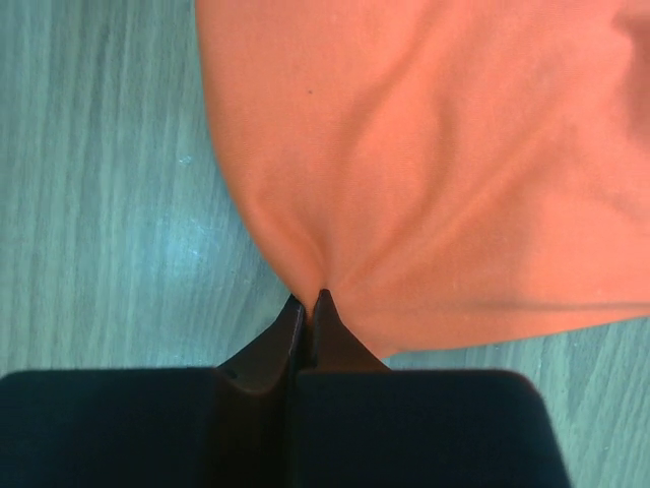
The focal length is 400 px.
Checking: how far is the spot at x=397, y=279 from my camera right now (cm)? Format: JSON
Answer: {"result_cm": 15.2}
What's the length of the vector from the spot at x=441, y=354 to the spot at x=397, y=279 (cm)? Format: JSON
Answer: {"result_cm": 4.1}
How far away from the viewer does the spot at x=61, y=296 sit (cm)? Format: JSON
Answer: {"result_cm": 15.5}
Which is further into the scene, the spot at x=410, y=64 or the spot at x=441, y=354? Format: JSON
Answer: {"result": "spot at x=441, y=354"}
Estimate the camera's range to the spot at x=134, y=67. Answer in cm. Format: JSON
Answer: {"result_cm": 14.5}
Looking at this photo, what's the depth of the spot at x=128, y=242 (cm)? Format: JSON
Answer: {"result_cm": 15.3}
What depth would a depth sensor at the camera report for the spot at x=631, y=221 (cm)? Format: JSON
Answer: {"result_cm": 15.3}
I need the actual distance from the spot at x=128, y=242 to the spot at x=410, y=64, not the on-screen one. Answer in cm. Format: JSON
Answer: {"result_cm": 12.4}
